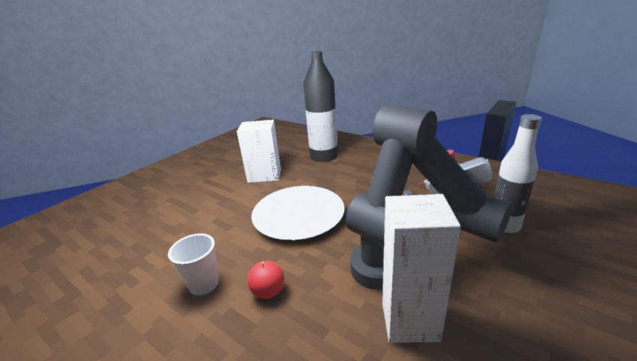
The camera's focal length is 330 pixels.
(1) Would you say the box at pixel column 259, row 150 or the cup at pixel column 198, row 269 is farther from the camera?
Solution: The box.
(2) Depth estimate for the bottle at pixel column 519, row 171, please. A rough figure will do.
Solution: 598 millimetres.
(3) How far does the cup at pixel column 198, row 269 sit from the bottle at pixel column 519, row 171? A rough figure will do.
Solution: 589 millimetres.
